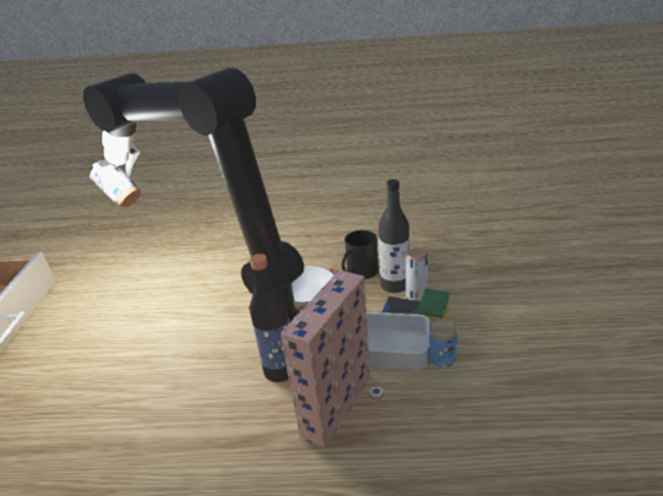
In this image, the depth of pixel 608,134 is roughly 215 centimetres.
In this image, the depth of the bottle near 394,241 is roughly 130 centimetres.
The depth of the sponge near 434,304 is 127 centimetres.
The range from the camera to the mug near 360,255 is 140 centimetres.
